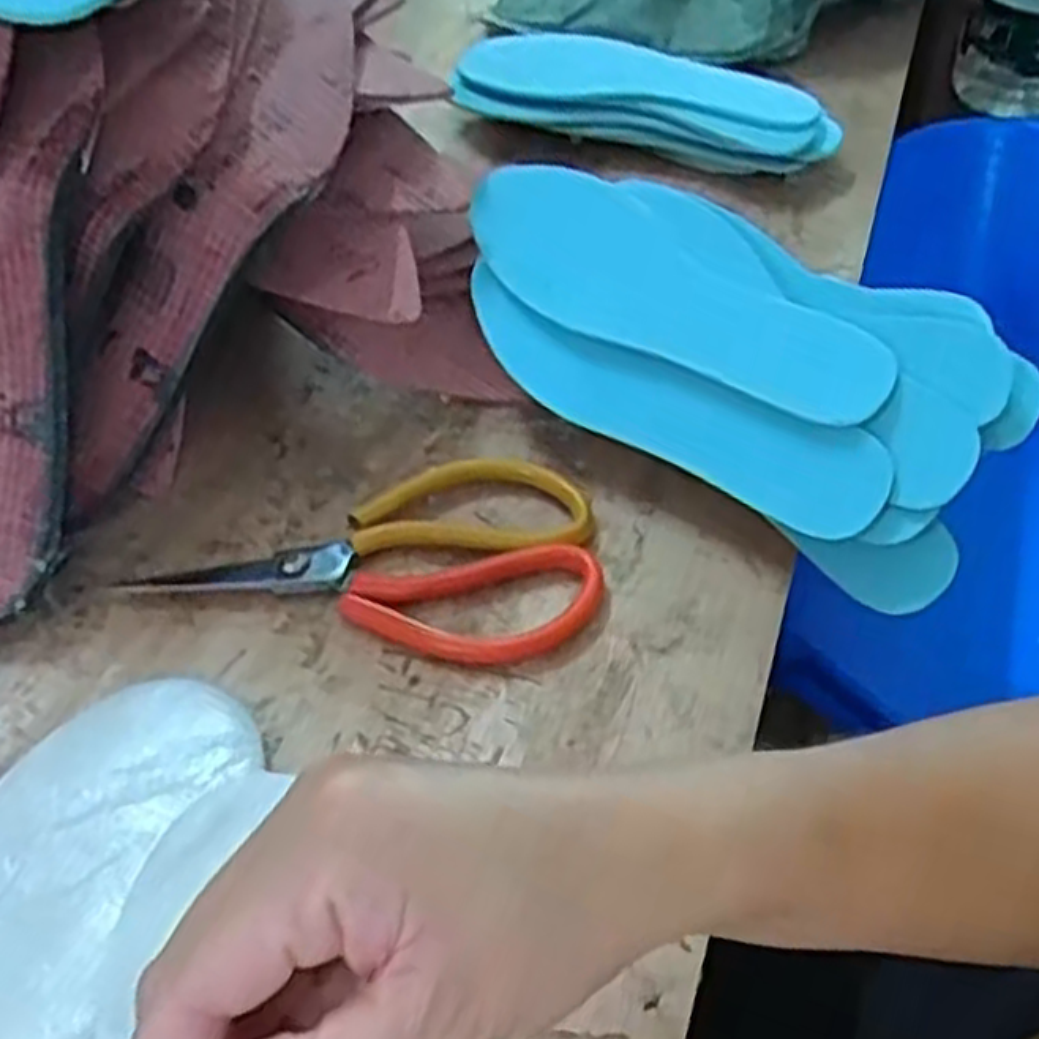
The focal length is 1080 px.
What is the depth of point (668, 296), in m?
0.475
